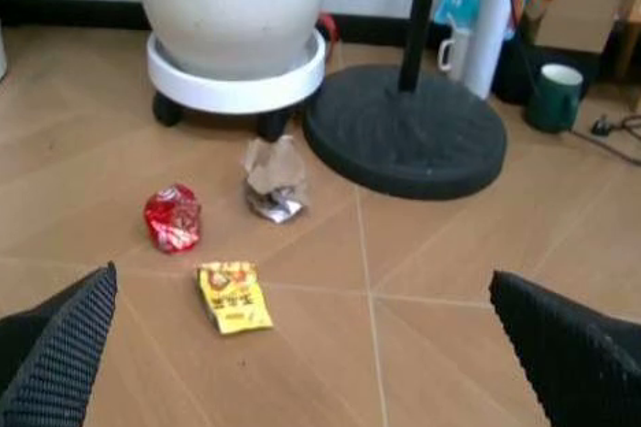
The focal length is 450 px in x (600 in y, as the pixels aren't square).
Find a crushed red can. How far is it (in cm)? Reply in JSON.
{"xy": [173, 208], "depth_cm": 69.9}
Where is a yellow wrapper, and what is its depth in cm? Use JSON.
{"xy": [230, 290], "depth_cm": 62.7}
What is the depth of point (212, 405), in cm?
54.4
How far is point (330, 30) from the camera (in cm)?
122.9
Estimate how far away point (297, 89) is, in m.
0.895
